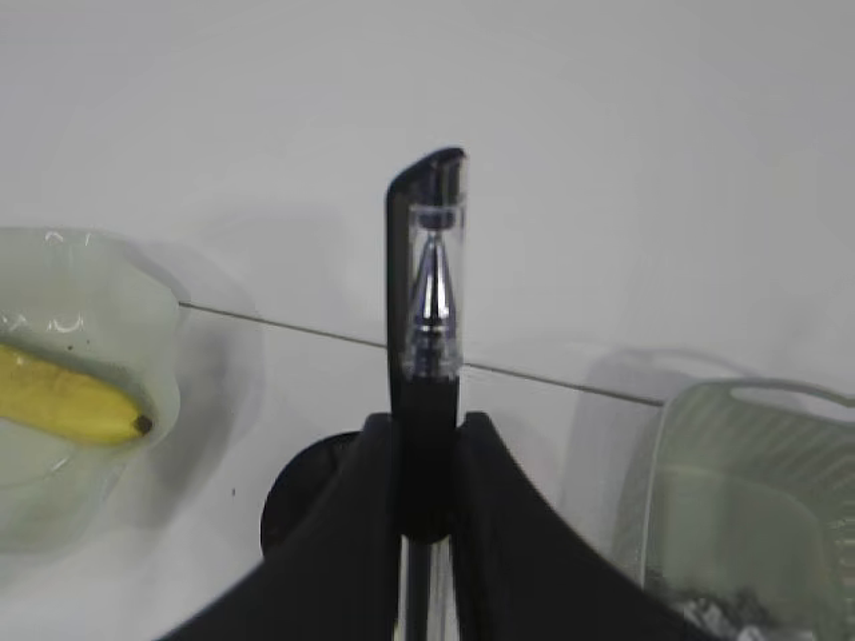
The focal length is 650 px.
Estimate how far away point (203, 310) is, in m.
0.46
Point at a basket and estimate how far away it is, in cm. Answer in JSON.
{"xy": [750, 454], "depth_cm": 39.7}
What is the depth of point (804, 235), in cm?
51.3
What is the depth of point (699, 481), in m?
0.41
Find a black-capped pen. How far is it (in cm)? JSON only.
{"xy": [428, 295], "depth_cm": 10.5}
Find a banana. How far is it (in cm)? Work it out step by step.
Position in the image: (66, 397)
Opposite edges: (58, 436), (80, 373)
Span in pixels = sqrt((80 - 58)^2 + (436 - 373)^2) = 67 px
Actual span ≈ 3.6 cm
Depth = focal length * actual span / span in pixels = 650 * 3.6 / 67 = 34.9 cm
